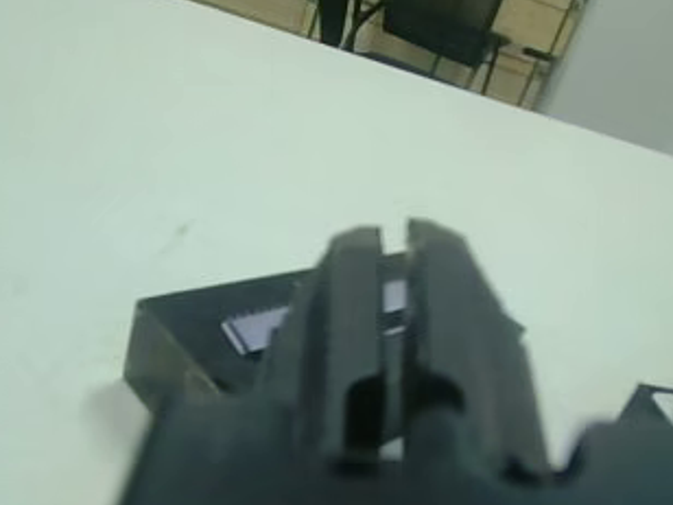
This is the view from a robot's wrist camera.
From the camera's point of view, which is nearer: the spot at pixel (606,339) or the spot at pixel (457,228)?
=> spot at pixel (606,339)
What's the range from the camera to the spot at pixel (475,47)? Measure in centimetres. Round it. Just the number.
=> 258
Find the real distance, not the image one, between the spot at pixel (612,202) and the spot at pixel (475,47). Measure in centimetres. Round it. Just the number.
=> 227
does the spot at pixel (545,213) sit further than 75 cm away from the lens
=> Nope
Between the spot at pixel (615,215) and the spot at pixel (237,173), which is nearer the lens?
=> spot at pixel (237,173)
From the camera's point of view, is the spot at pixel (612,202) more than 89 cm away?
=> Nope
